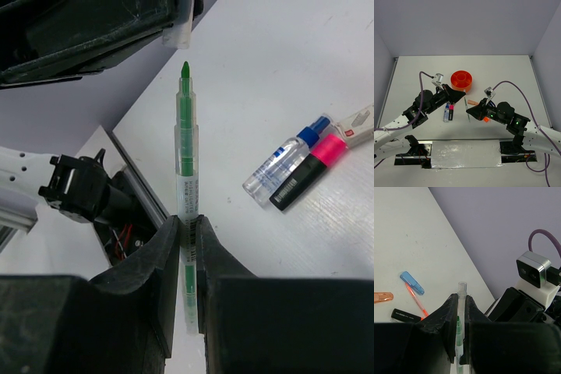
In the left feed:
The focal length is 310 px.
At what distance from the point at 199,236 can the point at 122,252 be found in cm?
41.6

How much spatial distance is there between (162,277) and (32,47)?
0.359 ft

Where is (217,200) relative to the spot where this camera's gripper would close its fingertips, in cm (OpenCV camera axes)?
(4.2, 0.1, 28.1)

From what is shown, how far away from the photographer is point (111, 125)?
75.5cm

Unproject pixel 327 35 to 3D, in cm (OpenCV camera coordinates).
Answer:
(20.0, -21.6, 42.1)

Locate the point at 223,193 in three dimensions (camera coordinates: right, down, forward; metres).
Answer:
(0.052, 0.009, 0.428)

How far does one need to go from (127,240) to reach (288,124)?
308 millimetres

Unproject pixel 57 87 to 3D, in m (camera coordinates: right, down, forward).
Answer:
(-0.274, -0.211, 0.656)

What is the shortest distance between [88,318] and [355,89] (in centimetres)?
41.3

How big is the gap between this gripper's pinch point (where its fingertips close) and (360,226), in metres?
0.23

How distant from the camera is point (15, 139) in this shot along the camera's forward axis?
0.68 m

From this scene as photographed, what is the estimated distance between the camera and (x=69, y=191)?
425 mm

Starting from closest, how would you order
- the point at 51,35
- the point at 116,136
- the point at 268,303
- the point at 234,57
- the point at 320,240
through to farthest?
the point at 268,303, the point at 51,35, the point at 320,240, the point at 234,57, the point at 116,136

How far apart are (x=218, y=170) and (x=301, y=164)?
0.13 m

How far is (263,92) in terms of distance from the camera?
45.6 cm

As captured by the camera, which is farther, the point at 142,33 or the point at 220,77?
the point at 220,77

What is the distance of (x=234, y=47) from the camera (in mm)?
545

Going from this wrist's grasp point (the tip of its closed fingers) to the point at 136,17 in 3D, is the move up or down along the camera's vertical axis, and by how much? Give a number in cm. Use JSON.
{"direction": "up", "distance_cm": 7.5}

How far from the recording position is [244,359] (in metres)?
0.03

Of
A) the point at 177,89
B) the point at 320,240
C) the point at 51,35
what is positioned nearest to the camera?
the point at 51,35

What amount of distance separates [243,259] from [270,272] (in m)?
0.04

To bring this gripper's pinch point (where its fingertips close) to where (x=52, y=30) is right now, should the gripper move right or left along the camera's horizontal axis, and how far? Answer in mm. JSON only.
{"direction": "left", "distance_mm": 53}

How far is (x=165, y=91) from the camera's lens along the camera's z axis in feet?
2.07

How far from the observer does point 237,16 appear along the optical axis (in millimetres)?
577

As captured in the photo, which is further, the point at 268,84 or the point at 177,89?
the point at 177,89

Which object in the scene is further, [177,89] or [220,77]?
[177,89]

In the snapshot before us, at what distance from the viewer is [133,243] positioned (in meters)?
0.49
